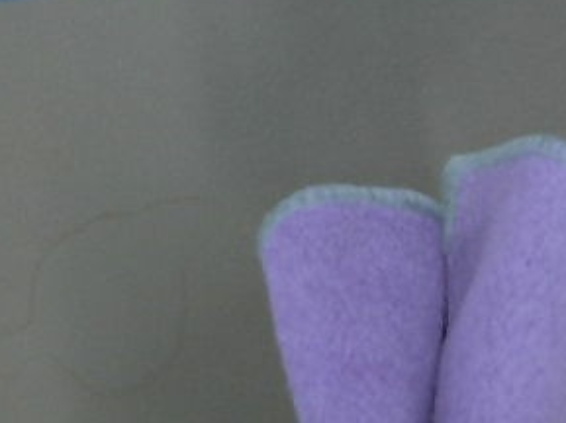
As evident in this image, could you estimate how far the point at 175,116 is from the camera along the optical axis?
0.367 metres

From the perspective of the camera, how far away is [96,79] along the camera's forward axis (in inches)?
14.64

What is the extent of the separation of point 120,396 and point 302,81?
5.75 inches

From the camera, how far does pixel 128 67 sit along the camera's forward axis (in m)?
0.370

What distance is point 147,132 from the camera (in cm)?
36.9

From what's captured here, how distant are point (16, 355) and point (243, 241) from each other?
10.4 centimetres

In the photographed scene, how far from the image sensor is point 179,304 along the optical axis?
1.207ft

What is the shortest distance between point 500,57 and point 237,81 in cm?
10.4

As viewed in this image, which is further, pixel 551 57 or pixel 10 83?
pixel 10 83

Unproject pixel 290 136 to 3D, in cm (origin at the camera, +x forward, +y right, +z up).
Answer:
(36.0, 0.3, 3.0)

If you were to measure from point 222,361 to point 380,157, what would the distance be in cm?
10.3

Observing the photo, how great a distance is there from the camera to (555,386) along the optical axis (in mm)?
153

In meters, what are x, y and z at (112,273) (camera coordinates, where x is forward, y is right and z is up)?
(0.372, -0.068, -0.025)

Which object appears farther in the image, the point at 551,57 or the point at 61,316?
the point at 61,316

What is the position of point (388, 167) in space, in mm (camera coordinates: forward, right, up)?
(354, 42, 17)

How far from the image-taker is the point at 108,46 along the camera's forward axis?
0.371 m

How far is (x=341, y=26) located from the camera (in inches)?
14.02

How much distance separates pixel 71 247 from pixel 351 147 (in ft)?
0.394

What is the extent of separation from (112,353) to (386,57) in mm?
161

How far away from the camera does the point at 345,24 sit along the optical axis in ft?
1.168
